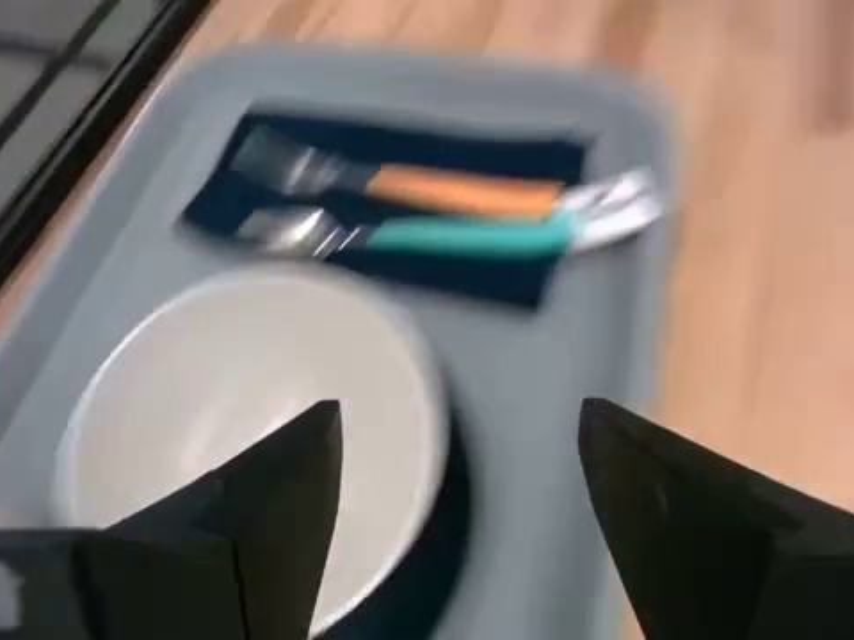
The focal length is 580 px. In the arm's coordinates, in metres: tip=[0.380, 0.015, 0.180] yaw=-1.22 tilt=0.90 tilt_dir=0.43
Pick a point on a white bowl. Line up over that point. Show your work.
White bowl: pixel (285, 336)
Spot straight below the gripper: (474, 572)
Gap right in the picture ≈ -0.079 m
Gap up in the picture ≈ 0.090 m
Picture right, in the arm's axes = (cos(yaw), sin(yaw)) = (cos(-1.22), sin(-1.22)) = (0.344, -0.939)
Picture up, in the arm's axes = (-sin(yaw), cos(yaw)) = (0.939, 0.344)
Move = gap right * picture right + gap up * picture up = -0.079 * (0.344, -0.939) + 0.090 * (0.939, 0.344) = (0.057, 0.105) m
Goal = tip + move = (0.380, 0.015) + (0.057, 0.105) = (0.437, 0.120) m
Length of the move = sqrt(0.057^2 + 0.105^2) = 0.119 m
Lined up to begin with (within 0.02 m)? 0.119 >= 0.02, so no
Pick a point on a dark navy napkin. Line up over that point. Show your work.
Dark navy napkin: pixel (506, 281)
Spot straight below the gripper: (474, 572)
Gap right in the picture ≈ 0.025 m
Gap up in the picture ≈ 0.149 m
Picture right, in the arm's axes = (cos(yaw), sin(yaw)) = (cos(-1.22), sin(-1.22)) = (0.344, -0.939)
Picture up, in the arm's axes = (-sin(yaw), cos(yaw)) = (0.939, 0.344)
Move = gap right * picture right + gap up * picture up = 0.025 * (0.344, -0.939) + 0.149 * (0.939, 0.344) = (0.149, 0.028) m
Goal = tip + move = (0.380, 0.015) + (0.149, 0.028) = (0.529, 0.043) m
Length of the move = sqrt(0.149^2 + 0.028^2) = 0.152 m
Lined up to begin with (within 0.02 m)? 0.152 >= 0.02, so no
